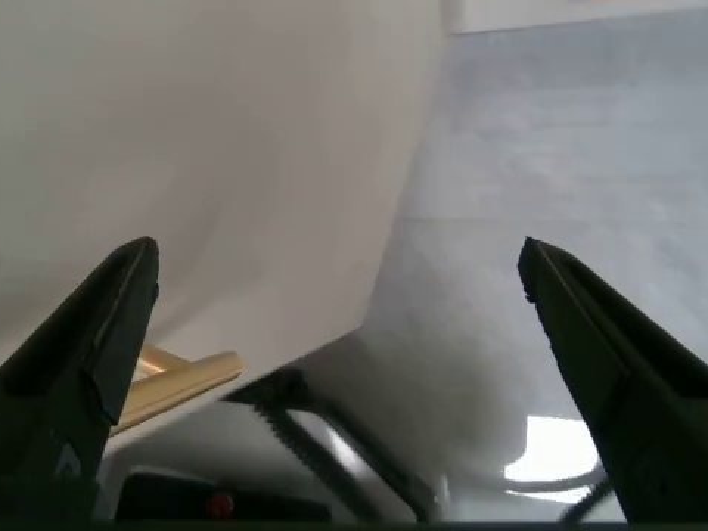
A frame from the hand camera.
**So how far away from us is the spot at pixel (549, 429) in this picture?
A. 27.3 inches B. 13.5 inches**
A.

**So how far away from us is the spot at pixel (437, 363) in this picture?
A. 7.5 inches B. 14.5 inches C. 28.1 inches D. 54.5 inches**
C.

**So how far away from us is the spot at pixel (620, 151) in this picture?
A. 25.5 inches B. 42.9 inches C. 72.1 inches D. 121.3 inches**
A.

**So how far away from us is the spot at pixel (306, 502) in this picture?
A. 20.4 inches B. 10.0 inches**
A.

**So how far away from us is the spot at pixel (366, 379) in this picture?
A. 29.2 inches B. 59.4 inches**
A.

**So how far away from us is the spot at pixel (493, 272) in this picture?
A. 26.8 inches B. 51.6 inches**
A.

